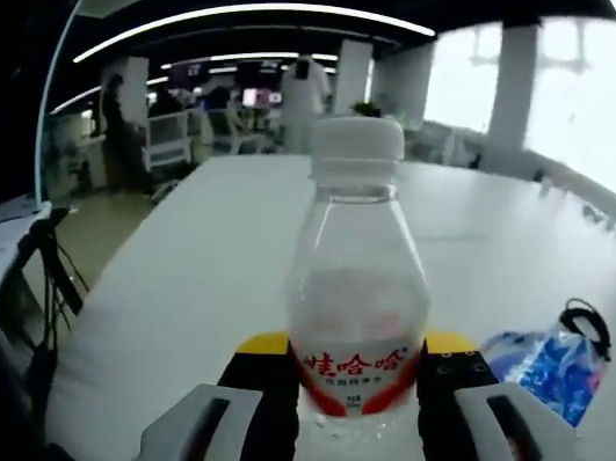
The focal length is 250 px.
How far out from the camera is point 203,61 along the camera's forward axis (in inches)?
95.68

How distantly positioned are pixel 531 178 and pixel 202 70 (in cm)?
414.8

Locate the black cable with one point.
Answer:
(587, 320)

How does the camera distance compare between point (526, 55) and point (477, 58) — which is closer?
point (526, 55)

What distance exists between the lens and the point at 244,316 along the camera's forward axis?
255 mm

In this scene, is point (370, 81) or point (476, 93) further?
point (370, 81)

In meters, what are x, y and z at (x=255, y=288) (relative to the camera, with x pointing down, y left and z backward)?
(0.071, 0.066, -0.294)

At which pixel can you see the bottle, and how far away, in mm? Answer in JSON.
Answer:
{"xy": [355, 290], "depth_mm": 73}

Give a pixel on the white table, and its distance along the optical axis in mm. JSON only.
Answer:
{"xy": [186, 278], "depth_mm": 301}

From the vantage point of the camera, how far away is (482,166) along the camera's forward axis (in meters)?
2.531

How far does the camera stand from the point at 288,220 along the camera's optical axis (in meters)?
0.451

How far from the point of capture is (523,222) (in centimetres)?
48.8

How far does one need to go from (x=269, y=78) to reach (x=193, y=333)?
3.233 m

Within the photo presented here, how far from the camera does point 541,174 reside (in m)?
1.632

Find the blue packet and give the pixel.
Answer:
(552, 365)

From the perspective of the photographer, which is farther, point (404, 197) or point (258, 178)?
point (258, 178)

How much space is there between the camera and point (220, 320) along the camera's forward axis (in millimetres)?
247

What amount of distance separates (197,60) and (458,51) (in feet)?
12.511

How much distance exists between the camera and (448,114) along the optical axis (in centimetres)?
310.4

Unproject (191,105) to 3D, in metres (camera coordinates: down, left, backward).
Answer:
(-1.620, 1.626, -2.738)
